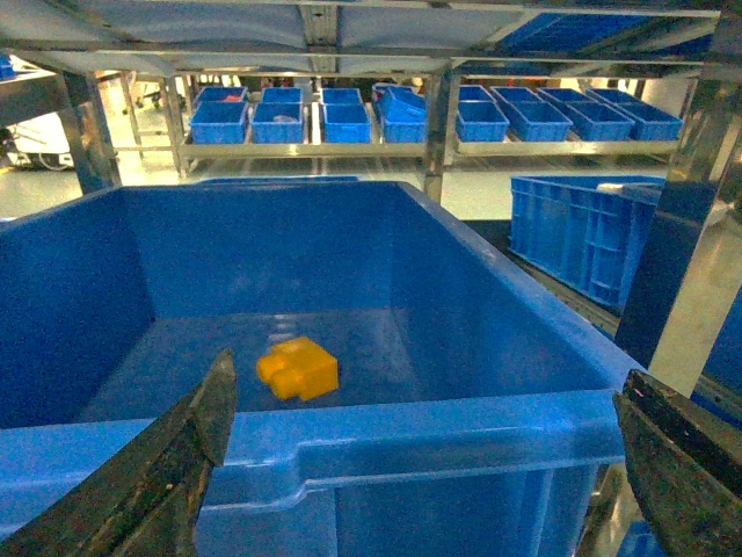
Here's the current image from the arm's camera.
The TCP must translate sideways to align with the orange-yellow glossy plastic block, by 8 cm to the left.
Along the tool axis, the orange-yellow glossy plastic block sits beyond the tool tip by 25 cm.
